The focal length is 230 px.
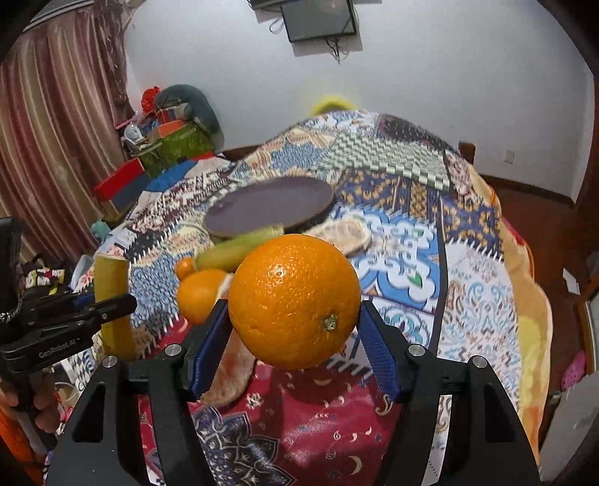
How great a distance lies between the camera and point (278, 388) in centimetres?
14.8

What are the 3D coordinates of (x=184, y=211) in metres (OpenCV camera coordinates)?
(-0.193, -0.066, 0.375)

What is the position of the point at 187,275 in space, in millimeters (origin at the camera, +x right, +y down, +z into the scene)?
(-120, 31, 243)

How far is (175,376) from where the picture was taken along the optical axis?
0.061 metres

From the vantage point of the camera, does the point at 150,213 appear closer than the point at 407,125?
Yes

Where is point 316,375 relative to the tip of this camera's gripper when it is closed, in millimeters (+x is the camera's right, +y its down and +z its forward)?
(16, 57, 22)

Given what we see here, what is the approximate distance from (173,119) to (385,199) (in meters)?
1.678

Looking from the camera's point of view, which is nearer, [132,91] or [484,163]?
[484,163]

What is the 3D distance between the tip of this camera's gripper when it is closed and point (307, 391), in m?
0.068

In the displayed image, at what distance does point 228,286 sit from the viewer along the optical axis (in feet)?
0.553

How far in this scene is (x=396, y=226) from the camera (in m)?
0.249

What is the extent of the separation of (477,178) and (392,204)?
321 mm

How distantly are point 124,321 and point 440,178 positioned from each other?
473 millimetres

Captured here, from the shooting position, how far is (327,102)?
1.216 metres

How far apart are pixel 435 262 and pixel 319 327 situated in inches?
7.04

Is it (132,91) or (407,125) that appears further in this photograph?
(132,91)

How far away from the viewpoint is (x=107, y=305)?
13.9cm

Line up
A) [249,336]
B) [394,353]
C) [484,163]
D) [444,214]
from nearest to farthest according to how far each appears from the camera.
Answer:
1. [394,353]
2. [249,336]
3. [444,214]
4. [484,163]

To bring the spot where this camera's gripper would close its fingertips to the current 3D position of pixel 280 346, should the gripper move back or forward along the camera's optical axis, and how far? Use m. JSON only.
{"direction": "back", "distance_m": 0.040}

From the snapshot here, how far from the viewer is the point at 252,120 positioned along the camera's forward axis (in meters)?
1.443

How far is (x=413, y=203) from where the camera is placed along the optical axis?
28.4 cm

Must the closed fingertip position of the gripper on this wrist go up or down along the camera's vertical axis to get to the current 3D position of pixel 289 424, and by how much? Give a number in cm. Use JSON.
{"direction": "down", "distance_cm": 8.4}

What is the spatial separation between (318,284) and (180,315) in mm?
188

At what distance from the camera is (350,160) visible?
0.419 m

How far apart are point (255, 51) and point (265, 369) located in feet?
5.297

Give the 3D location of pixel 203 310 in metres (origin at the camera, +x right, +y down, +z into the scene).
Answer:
(-0.076, 0.053, 0.182)

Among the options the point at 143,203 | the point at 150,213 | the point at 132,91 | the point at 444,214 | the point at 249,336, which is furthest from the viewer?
the point at 132,91
